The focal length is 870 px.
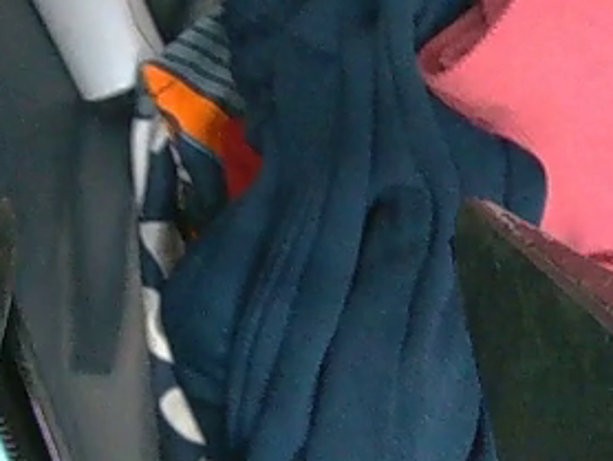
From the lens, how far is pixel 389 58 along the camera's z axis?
0.193 meters

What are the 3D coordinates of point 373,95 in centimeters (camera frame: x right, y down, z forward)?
(1.4, -3.1, 19.4)

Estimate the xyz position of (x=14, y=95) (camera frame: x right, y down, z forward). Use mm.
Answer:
(-81, -37, 231)

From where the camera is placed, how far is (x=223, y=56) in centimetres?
24.4

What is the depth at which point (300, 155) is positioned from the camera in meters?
0.201

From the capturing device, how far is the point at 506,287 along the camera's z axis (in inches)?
5.01

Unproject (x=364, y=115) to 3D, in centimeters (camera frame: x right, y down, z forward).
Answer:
(1.2, -2.6, 19.3)

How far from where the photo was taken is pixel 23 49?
0.785 ft

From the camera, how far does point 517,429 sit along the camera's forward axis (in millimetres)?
125

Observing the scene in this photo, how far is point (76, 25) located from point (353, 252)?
0.388 ft

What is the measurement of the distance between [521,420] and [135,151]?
0.160 metres

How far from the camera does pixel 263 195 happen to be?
20.5 centimetres

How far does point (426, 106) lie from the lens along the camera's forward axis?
0.626 feet

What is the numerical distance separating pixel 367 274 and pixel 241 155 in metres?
0.063

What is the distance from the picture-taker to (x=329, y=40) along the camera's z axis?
7.96 inches

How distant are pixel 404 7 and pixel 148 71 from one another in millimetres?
87

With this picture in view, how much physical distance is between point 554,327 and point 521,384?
0.051 feet

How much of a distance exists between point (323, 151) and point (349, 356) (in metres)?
0.046
